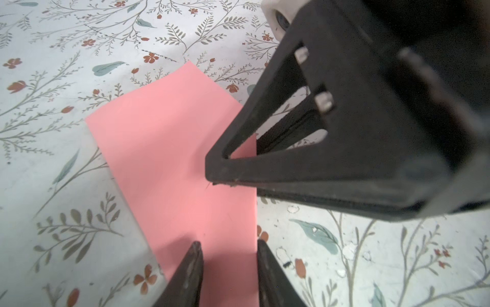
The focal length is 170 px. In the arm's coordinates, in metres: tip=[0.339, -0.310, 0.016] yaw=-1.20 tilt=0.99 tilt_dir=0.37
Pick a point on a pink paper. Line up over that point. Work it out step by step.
Pink paper: at (170, 148)
Going straight down, the gripper lands at: (229, 251)
Offset right in the image ~ -0.046 m
Offset up in the image ~ 0.066 m
Image right, in the arm's axes = (cos(yaw), sin(yaw)) = (cos(-1.20), sin(-1.20)) = (0.362, -0.932)
Image up, in the arm's axes = (-sin(yaw), cos(yaw)) = (0.932, 0.362)
Move = offset right * image right + offset up * image up = -0.046 * (0.362, -0.932) + 0.066 * (0.932, 0.362) = (0.045, 0.067) m
New position = tip + move = (0.339, -0.310) + (0.045, 0.067) = (0.384, -0.243) m
Length of the move = sqrt(0.045**2 + 0.067**2) = 0.081 m
Lined up before the move (within 0.02 m)? 0.081 >= 0.02, so no
